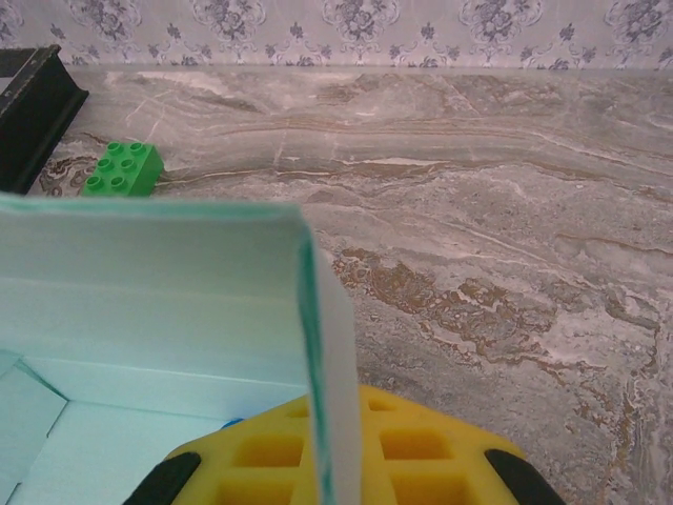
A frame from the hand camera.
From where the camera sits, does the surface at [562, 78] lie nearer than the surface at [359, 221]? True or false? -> False
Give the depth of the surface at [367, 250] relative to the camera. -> 242 mm
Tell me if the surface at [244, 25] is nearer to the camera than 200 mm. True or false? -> False
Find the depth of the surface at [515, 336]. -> 207 mm
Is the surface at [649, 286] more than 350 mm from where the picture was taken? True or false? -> False
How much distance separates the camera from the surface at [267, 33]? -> 365 mm
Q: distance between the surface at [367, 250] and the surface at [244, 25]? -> 254 mm
